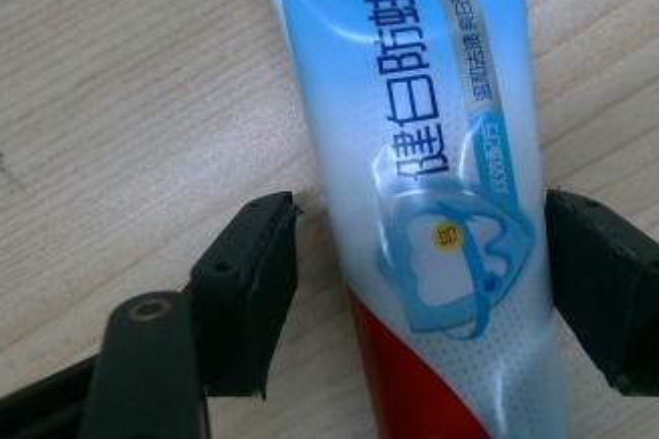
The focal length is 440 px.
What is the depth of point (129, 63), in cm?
10.7
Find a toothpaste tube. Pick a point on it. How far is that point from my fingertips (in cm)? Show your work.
Where the fingertips would meet: at (412, 222), depth ~ 11.2 cm
Toothpaste tube: at (406, 25), depth ~ 8.7 cm
Ahead = object depth - fingertip depth = 8.7 - 11.2 = -2.5 cm
Right of the fingertips ~ -0.4 cm
Down from the fingertips ~ -4.1 cm
Total distance = sqrt(ahead**2 + right**2 + down**2) = sqrt((-2.5)**2 + (-0.4)**2 + (-4.1)**2) = 4.8 cm
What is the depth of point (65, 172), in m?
0.109
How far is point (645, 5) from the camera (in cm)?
10.2
